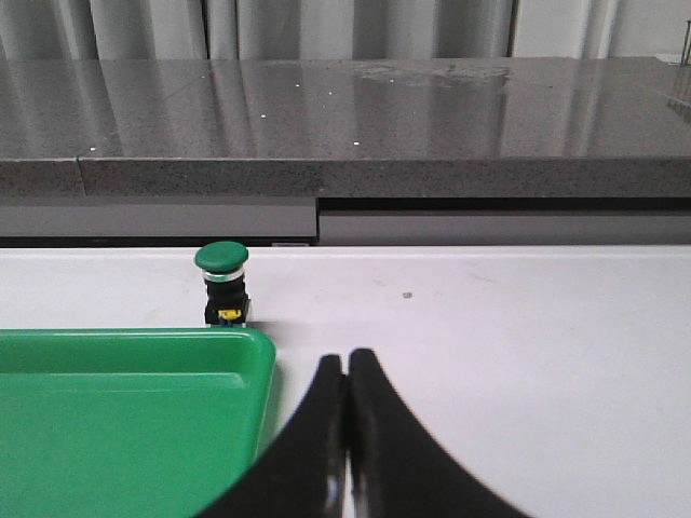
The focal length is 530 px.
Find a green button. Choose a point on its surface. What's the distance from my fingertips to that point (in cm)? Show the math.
Where the fingertips would meet: pixel (355, 392), depth ≈ 11.7 cm
Green button: pixel (221, 256), depth ≈ 38.3 cm
Forward = object depth - fingertip depth = 38.3 - 11.7 = 26.6 cm
Right of the fingertips ≈ -9.0 cm
Down from the fingertips ≈ -2.5 cm
Distance = √(forward² + right² + down²) = √(26.6² + (-9.0)² + (-2.5)²) = 28.2 cm
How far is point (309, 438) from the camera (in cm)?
7.9
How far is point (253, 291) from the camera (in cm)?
48.5
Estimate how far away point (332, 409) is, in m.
0.087
